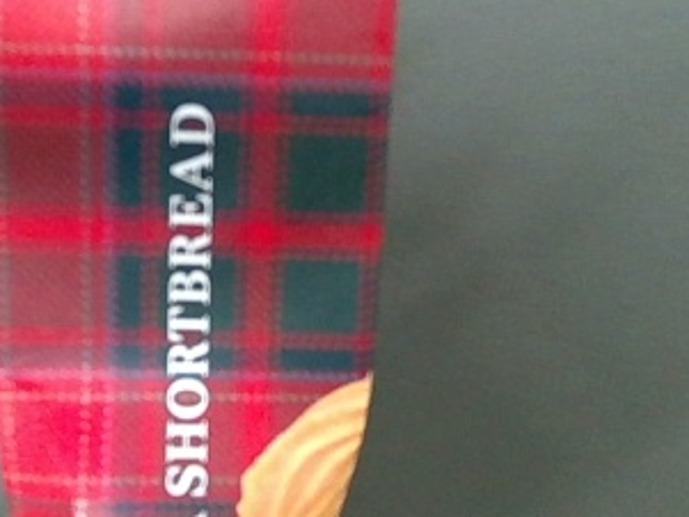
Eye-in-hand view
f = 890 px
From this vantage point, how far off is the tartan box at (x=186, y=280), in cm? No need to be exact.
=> 10 cm
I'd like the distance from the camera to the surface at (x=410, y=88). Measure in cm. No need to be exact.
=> 22 cm
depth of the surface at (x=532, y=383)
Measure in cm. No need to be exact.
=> 24 cm
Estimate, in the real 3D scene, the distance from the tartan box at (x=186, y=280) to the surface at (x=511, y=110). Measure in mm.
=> 143 mm
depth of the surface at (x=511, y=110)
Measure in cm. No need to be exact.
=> 22 cm
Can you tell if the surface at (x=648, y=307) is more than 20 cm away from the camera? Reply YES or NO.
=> YES
